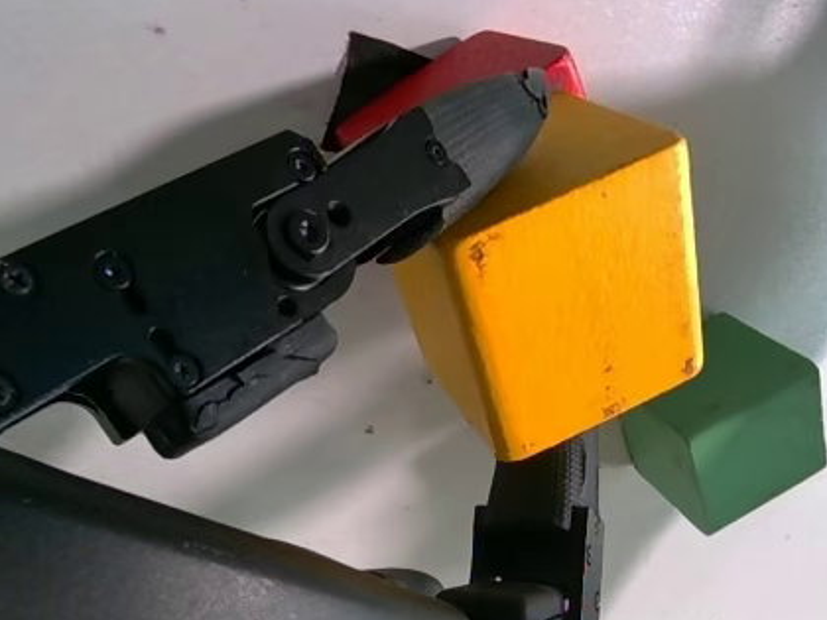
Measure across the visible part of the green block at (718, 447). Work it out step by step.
Physical size ≈ 6.2 cm
Opposite edges: (674, 505), (794, 352)
Size in pixels = √((794 − 674)² + (505 − 352)²) = 194 px
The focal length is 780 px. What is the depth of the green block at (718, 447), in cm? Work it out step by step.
Distance from the camera = focal length × physical size ÷ size in pixels = 780 × 6.2 ÷ 194 = 24.9 cm
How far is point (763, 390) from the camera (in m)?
0.232
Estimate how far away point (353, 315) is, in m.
0.226
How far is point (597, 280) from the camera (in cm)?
12.7
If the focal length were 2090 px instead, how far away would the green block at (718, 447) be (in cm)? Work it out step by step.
Distance from the camera = focal length × physical size ÷ size in pixels = 2090 × 6.2 ÷ 194 = 66.8 cm
